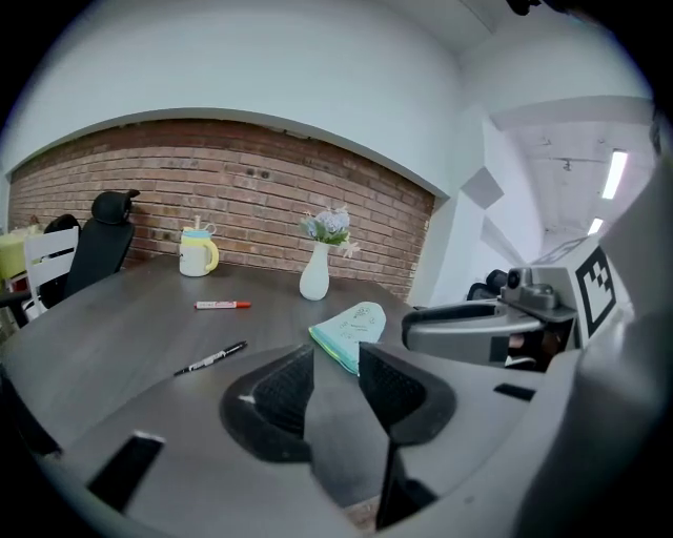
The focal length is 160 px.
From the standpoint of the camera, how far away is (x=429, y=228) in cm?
101.9

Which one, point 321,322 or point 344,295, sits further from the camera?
point 344,295

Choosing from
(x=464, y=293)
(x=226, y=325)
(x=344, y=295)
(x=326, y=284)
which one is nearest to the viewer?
(x=226, y=325)

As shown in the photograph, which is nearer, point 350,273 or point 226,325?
point 226,325

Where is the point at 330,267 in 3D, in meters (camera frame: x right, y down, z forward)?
(-0.038, -0.003, 0.868)

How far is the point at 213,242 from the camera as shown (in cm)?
63.6

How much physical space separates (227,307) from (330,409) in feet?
1.128

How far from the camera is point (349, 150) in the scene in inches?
28.74

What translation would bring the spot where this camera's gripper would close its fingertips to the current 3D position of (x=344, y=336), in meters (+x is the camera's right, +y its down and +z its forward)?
(0.007, 0.102, 0.230)

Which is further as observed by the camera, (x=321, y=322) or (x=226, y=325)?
(x=321, y=322)

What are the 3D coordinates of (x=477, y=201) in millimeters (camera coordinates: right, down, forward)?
(1014, -484, 878)

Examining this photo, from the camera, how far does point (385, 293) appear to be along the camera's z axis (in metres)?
0.808

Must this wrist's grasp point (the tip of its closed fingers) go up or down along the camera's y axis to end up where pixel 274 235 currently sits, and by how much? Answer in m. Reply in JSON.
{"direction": "up", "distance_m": 0.209}

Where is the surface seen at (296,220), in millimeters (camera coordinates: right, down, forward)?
(-203, -234, 744)

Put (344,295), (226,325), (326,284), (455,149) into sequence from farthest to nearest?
(455,149), (344,295), (326,284), (226,325)

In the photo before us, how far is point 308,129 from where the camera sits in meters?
0.559

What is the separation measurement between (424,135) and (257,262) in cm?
117.2

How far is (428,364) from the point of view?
6.6 centimetres

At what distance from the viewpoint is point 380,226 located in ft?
2.972

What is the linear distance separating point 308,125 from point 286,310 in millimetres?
727

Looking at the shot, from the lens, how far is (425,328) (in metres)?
0.108

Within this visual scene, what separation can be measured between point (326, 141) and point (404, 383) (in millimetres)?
876

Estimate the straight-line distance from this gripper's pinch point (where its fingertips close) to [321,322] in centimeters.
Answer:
33.4

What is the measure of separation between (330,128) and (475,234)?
118.9 cm

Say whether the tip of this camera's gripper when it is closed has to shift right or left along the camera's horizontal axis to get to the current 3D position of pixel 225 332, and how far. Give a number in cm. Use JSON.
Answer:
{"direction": "left", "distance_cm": 24.5}

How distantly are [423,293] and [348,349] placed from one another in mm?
915

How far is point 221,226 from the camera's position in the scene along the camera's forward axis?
63.2 centimetres
